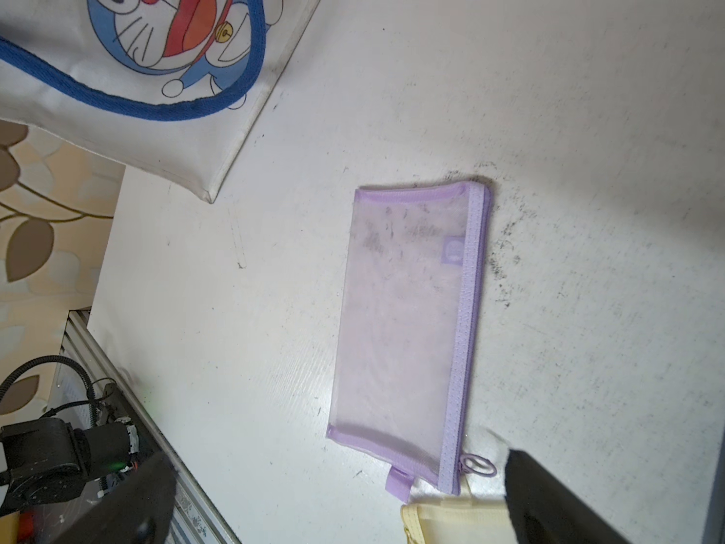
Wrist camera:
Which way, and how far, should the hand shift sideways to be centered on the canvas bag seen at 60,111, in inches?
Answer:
Should be 9 inches to the left.
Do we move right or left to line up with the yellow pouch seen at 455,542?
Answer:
It's right for the yellow pouch seen at 455,542.
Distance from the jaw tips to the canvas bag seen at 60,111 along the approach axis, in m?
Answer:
Still 0.25 metres.
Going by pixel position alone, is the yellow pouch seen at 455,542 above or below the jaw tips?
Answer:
In the image, the yellow pouch seen at 455,542 is below the jaw tips.
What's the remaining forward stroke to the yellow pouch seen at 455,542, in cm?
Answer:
Still 8 centimetres.
